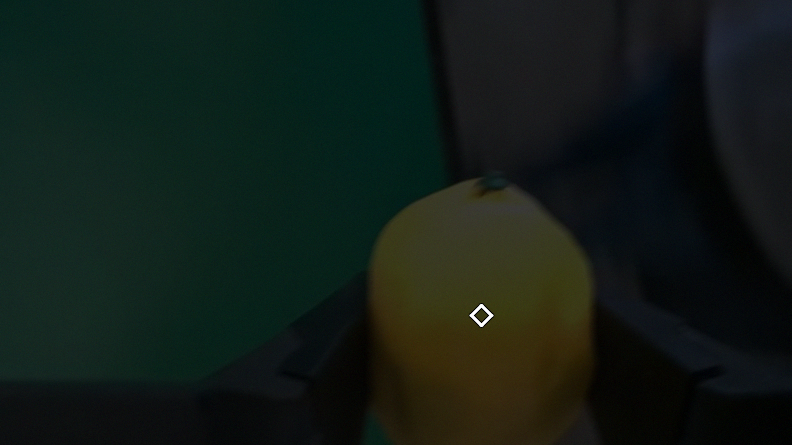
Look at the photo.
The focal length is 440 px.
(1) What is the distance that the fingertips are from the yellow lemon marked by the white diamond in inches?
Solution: 1.3 inches
